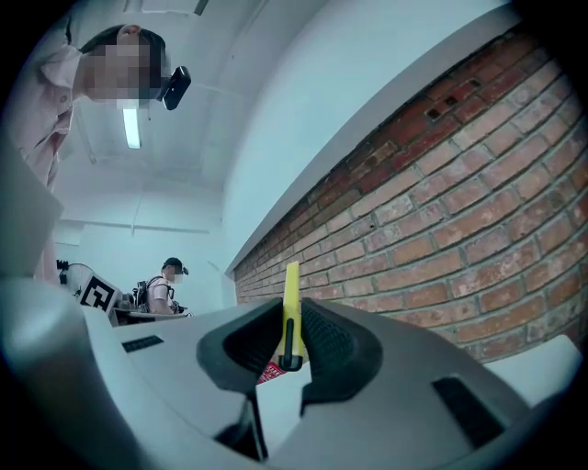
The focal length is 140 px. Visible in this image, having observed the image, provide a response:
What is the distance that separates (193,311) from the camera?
1.471m

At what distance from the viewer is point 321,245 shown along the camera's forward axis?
553 mm

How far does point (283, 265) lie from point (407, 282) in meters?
0.613

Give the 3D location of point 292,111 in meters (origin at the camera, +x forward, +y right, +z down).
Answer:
(0.534, -0.010, -0.577)

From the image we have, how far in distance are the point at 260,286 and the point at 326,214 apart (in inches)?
32.67

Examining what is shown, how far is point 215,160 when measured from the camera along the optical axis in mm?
1971

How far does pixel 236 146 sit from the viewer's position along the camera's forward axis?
5.895ft

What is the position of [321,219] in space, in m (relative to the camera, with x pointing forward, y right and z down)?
(0.562, 0.109, -0.053)

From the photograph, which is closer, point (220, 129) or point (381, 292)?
point (381, 292)

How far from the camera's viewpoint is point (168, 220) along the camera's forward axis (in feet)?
5.741

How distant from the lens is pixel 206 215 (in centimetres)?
217.2

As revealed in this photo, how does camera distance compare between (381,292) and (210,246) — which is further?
(210,246)

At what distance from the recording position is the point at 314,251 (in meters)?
0.581

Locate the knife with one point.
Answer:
[289, 313]

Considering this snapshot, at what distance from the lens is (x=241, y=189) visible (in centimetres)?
118.2

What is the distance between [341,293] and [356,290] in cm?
6.6

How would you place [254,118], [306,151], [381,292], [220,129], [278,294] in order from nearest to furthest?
[381,292]
[306,151]
[278,294]
[254,118]
[220,129]

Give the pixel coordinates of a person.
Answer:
(171, 284)

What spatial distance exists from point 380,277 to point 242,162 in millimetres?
1492
